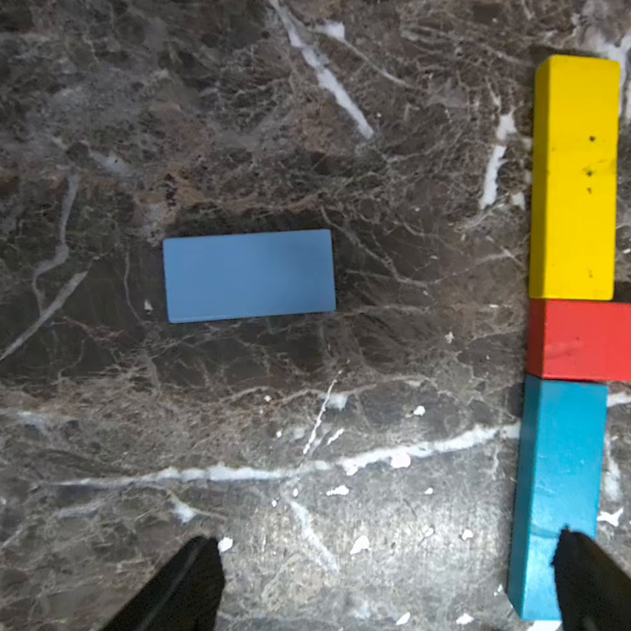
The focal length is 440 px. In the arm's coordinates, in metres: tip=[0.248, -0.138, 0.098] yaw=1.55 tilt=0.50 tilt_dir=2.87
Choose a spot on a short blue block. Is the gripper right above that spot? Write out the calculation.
Short blue block: at (254, 275)
Going straight down, the gripper lands at: (354, 439)
Gap right in the picture ≈ -0.037 m
Gap up in the picture ≈ 0.062 m
Picture right, in the arm's axes = (cos(yaw), sin(yaw)) = (cos(1.55), sin(1.55)) = (0.021, 1.000)
Picture up, in the arm's axes = (-sin(yaw), cos(yaw)) = (-1.000, 0.021)
Move = gap right × picture right + gap up × picture up = -0.037 × (0.021, 1.000) + 0.062 × (-1.000, 0.021) = (-0.063, -0.036) m
New position = tip + move = (0.248, -0.138) + (-0.063, -0.036) = (0.185, -0.174) m
Length of the move = √((-0.063)² + (-0.036)²) = 0.073 m
Lined up (within 0.02 m)? 0.073 ≥ 0.02, so no
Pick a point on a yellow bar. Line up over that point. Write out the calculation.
Yellow bar: at (577, 84)
Going straight down, the gripper lands at: (354, 439)
Gap right in the picture ≈ 0.086 m
Gap up in the picture ≈ 0.133 m
Picture right, in the arm's axes = (cos(yaw), sin(yaw)) = (cos(1.55), sin(1.55)) = (0.021, 1.000)
Picture up, in the arm's axes = (-sin(yaw), cos(yaw)) = (-1.000, 0.021)
Move = gap right × picture right + gap up × picture up = 0.086 × (0.021, 1.000) + 0.133 × (-1.000, 0.021) = (-0.131, 0.089) m
New position = tip + move = (0.248, -0.138) + (-0.131, 0.089) = (0.117, -0.049) m
Length of the move = √((-0.131)² + 0.089²) = 0.158 m
Lined up already (within 0.02 m)? 0.158 ≥ 0.02, so no
